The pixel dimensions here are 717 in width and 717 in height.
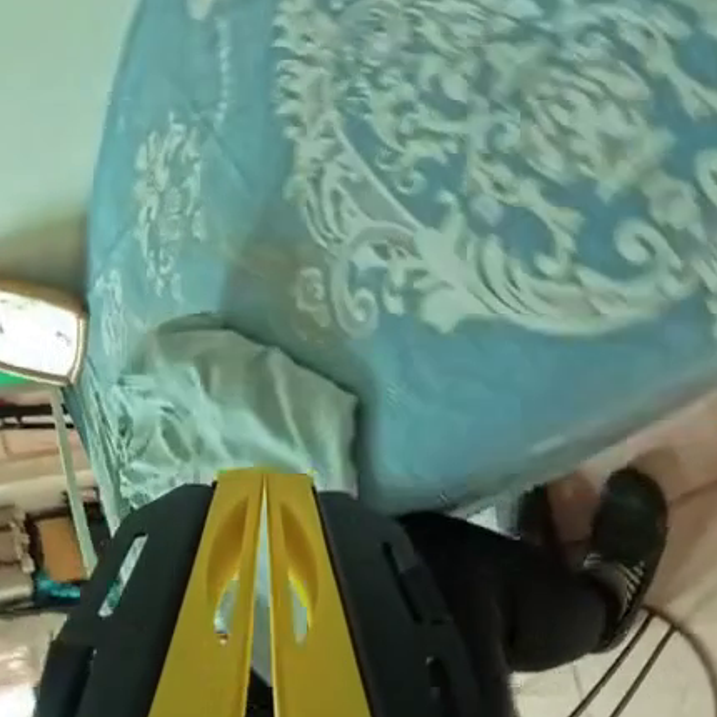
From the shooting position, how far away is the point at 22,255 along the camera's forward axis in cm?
99.5

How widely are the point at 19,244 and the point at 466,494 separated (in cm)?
119.4

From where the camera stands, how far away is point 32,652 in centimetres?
212.1

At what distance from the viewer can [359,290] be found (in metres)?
0.311

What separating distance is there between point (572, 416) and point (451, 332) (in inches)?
3.04

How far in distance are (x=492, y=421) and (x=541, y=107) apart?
157 mm

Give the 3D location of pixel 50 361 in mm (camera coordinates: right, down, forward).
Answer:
(-864, -34, 1150)

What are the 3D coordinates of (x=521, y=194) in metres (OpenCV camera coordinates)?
(0.080, -0.082, 0.223)

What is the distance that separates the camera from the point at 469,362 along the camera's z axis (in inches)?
9.55

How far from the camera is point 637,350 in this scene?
0.600 ft

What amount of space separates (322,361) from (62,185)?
0.947m

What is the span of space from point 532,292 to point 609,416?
0.212ft

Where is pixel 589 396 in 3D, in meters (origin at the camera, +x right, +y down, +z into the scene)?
(0.103, 0.012, 0.198)

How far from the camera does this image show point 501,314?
0.230 m

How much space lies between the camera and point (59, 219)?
0.975 m

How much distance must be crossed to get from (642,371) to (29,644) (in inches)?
138.34

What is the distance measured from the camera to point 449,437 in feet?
0.819

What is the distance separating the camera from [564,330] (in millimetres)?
206
